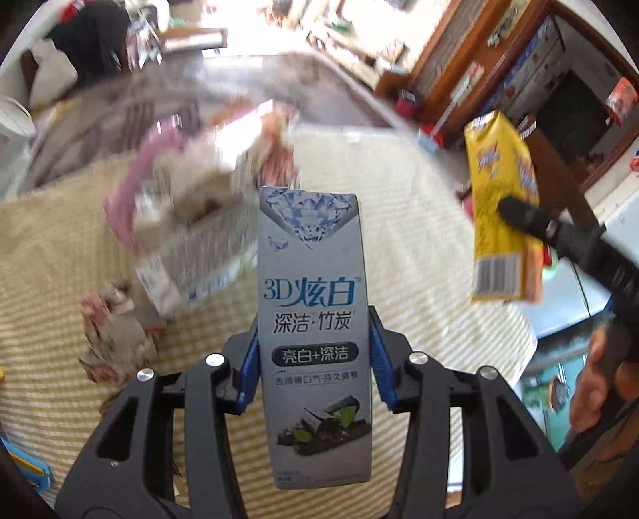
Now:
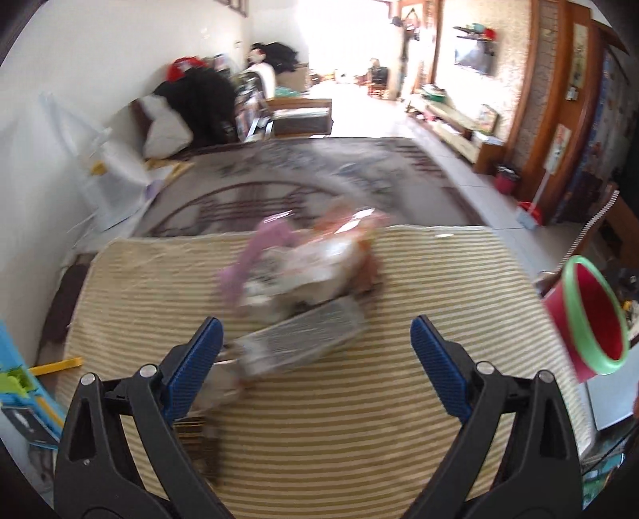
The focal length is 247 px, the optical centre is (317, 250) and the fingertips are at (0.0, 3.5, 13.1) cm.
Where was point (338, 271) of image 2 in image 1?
[242, 162]
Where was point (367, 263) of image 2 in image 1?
[274, 154]
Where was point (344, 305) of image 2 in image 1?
[251, 205]
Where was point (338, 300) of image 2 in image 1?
[244, 199]
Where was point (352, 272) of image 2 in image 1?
[258, 164]
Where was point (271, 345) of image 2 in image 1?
[174, 272]
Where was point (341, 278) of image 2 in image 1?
[246, 171]
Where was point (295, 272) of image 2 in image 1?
[192, 170]
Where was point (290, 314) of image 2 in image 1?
[188, 227]
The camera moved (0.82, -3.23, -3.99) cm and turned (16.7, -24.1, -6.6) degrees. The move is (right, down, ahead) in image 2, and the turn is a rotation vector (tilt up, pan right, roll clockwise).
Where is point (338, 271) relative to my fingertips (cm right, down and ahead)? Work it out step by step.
Match in image 1: (242, 162)
Lens distortion: too large to triangulate
Depth by eye ≈ 19.8 cm
Right of the camera = (x - centre x) · depth / focal length = (338 - 317) · 19.8 / 247 = 1.7 cm
Down from the camera = (y - centre y) · depth / focal length = (271 - 250) · 19.8 / 247 = 1.7 cm
Offset = (right, down, depth) - fingertips = (1.7, 1.7, 19.8) - (0.0, 3.5, 13.1) = (1.7, -1.8, 6.7) cm
If I closed now, would that point be between the fingertips? no
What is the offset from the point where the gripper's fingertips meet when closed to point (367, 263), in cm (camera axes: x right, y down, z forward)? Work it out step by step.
Match in image 1: (274, 154)
Lens distortion: too large to triangulate
Depth by eye ≈ 24.5 cm
Right of the camera = (x - centre x) · depth / focal length = (367 - 317) · 24.5 / 247 = 5.0 cm
Down from the camera = (y - centre y) · depth / focal length = (263 - 250) · 24.5 / 247 = 1.3 cm
Offset = (right, down, depth) - fingertips = (5.0, 1.3, 24.5) - (0.0, 3.5, 13.1) = (5.0, -2.2, 11.4) cm
If I closed now, would that point be between the fingertips? no
